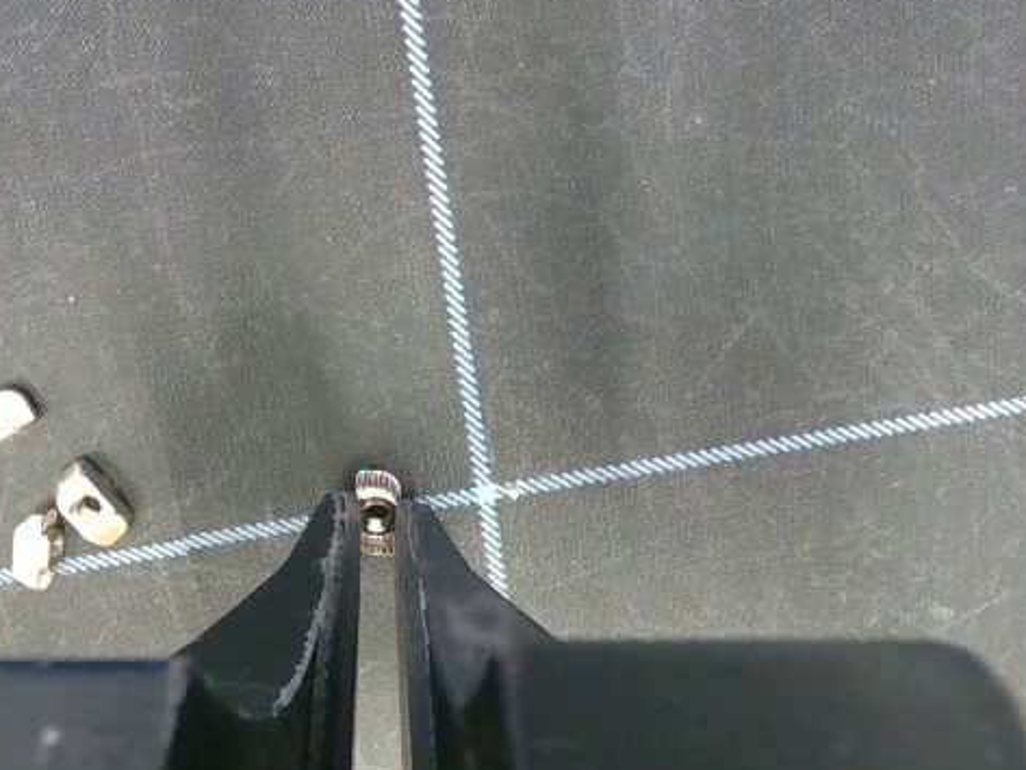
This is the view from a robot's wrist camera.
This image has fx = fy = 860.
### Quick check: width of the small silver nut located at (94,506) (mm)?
10 millimeters.

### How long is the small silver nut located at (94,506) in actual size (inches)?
0.6 inches.

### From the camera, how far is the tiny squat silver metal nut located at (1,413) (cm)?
14.7 centimeters.

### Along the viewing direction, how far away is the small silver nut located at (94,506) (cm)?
15.1 centimeters.

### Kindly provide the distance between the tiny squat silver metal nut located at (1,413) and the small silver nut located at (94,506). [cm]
2.3 centimeters.

